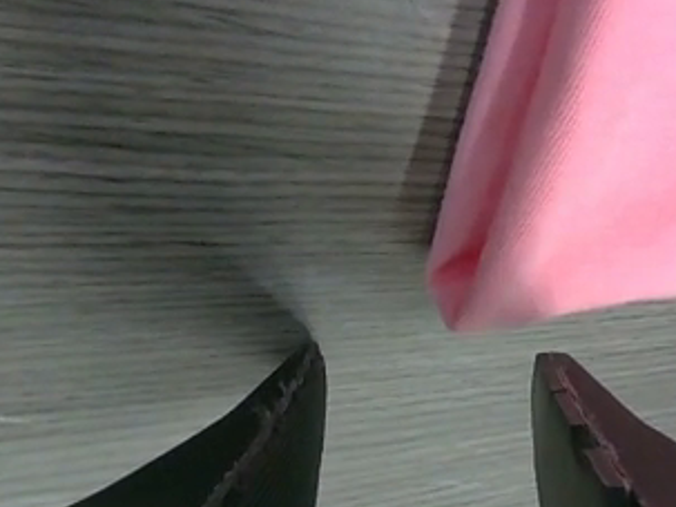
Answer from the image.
[INFO] depth of pixel (561, 436) (centimetres): 10.6
[INFO] pixel (661, 409) observed depth (centimetres): 20.5
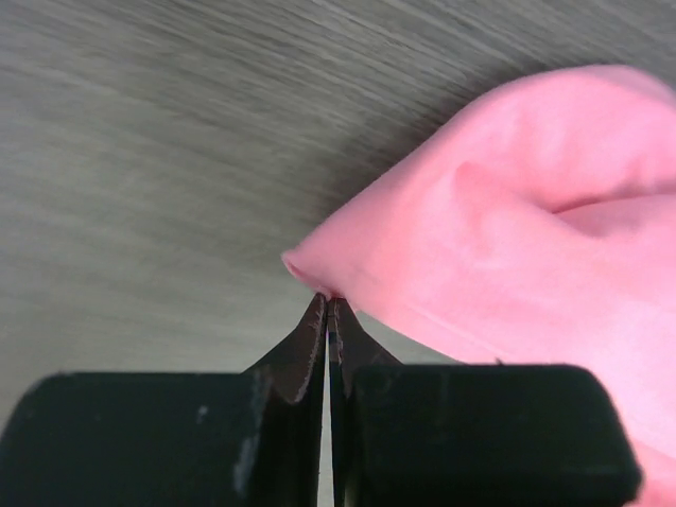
[INFO] depth of pixel (647, 464) (centimetres): 3.0
[INFO] pixel (31, 359) observed depth (centimetres): 16.7
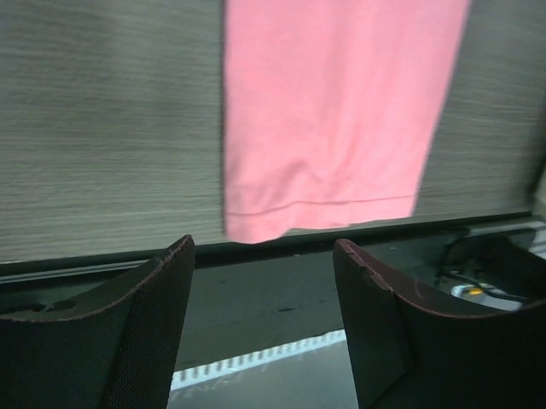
[INFO] depth of pixel (532, 357) (centimetres): 4.5
[INFO] pixel (93, 230) observed depth (centimetres): 21.4
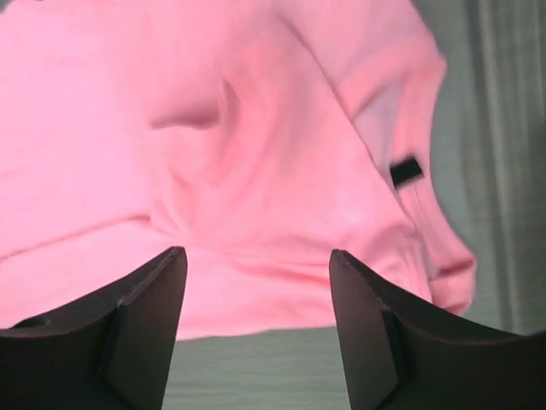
[INFO] depth of pixel (249, 236) (centimetres): 31.0
[INFO] pixel (162, 385) observed depth (centimetres): 11.6
